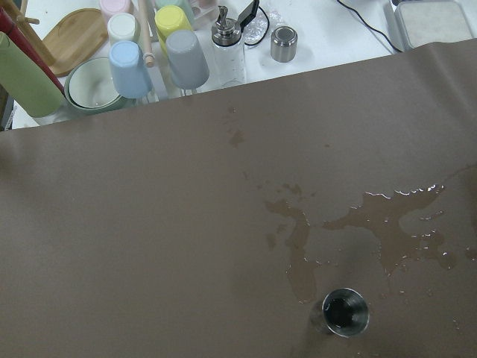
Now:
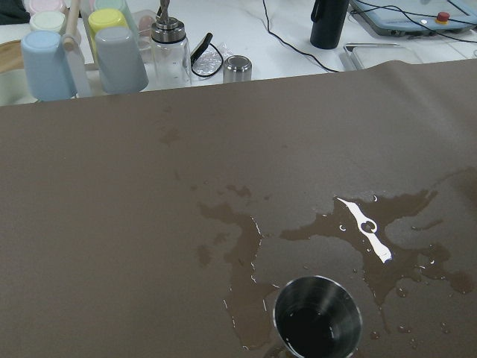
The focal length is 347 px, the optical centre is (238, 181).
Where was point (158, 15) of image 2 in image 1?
[218, 22]
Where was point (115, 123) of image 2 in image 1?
[192, 127]
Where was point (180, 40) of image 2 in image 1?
[237, 41]
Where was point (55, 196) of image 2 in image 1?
[163, 196]
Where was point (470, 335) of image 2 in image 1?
[445, 297]
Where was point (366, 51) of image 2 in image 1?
[410, 7]
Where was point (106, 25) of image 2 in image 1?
[172, 28]
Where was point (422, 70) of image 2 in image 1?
[459, 51]
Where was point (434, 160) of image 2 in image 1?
[449, 156]
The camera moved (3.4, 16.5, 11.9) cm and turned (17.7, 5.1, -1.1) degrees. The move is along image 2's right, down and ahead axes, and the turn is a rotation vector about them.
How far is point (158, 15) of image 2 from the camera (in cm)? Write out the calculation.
Match in image 1: (218, 22)
Lens distortion: small
Without the rotation = (218, 22) rotated by (-17.7, -5.1, 1.1) degrees = (191, 138)
Disparity in y = 138 - 15 = 123 px
Pixels from centre = 138 - 181 = -43 px
Depth = (focal length · move down - pixels from centre · move ahead) / disparity = (347 · 16.5 - (-43) · 11.9) / 123 = (5725.5 - (-511.7)) / 123 = 6237.2 / 123 = 50.7 cm
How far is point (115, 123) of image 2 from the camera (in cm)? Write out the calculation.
Match in image 1: (192, 127)
Lens distortion: small
Without the rotation = (192, 127) rotated by (-17.7, -5.1, 1.1) degrees = (160, 234)
Disparity in y = 234 - 123 = 111 px
Pixels from centre = 234 - 181 = 53 px
Depth = (focal length · move down - pixels from centre · move ahead) / disparity = (347 · 16.5 - 53 · 11.9) / 111 = (5725.5 - 630.7) / 111 = 5094.8 / 111 = 45.9 cm
